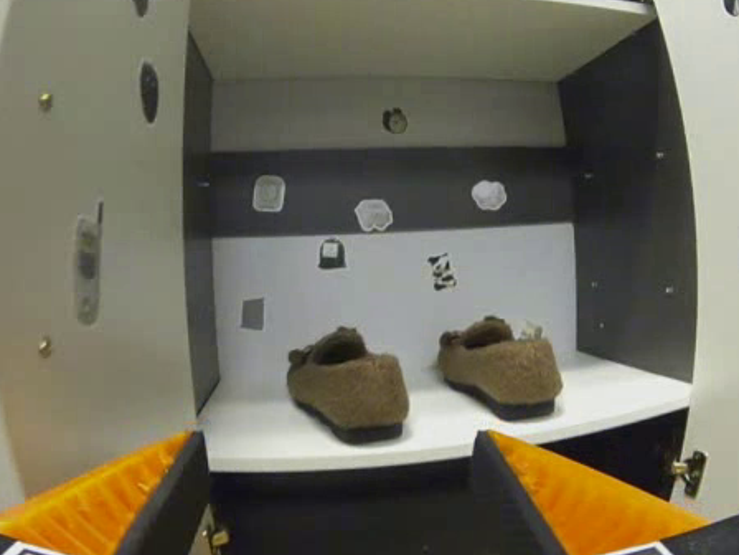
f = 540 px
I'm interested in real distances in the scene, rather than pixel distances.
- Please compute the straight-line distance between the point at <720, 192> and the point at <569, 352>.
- About 14.5 inches
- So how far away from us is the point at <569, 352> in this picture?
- About 27.4 inches
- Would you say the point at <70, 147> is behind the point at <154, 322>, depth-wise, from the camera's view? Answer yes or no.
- No
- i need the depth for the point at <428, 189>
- About 25.3 inches
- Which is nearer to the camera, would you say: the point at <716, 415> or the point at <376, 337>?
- The point at <716, 415>
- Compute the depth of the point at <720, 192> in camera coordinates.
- About 15.2 inches
